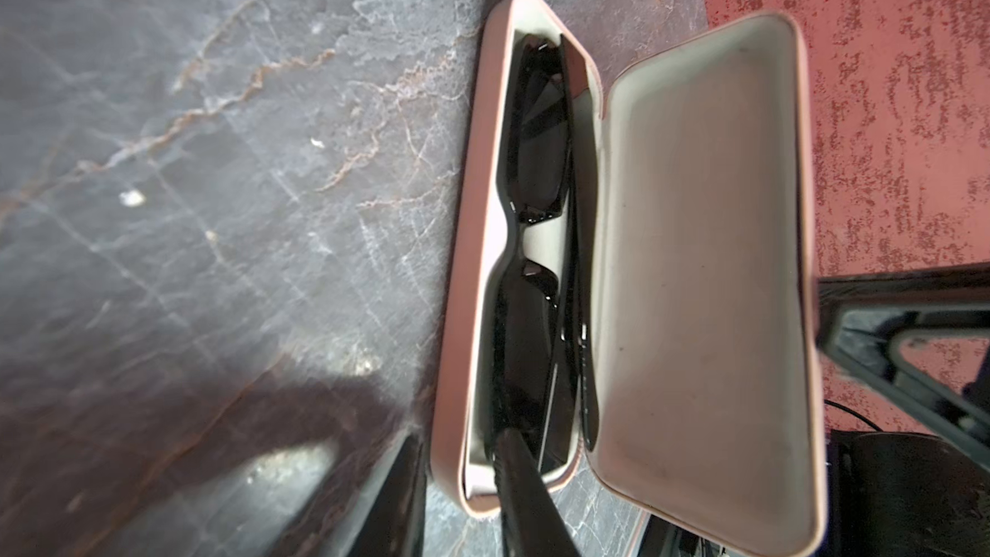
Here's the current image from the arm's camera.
I can touch the case at pixel x=707, y=450 with my fingertips by moving 8.2 centimeters right, 2.9 centimeters down and 2.0 centimeters forward.
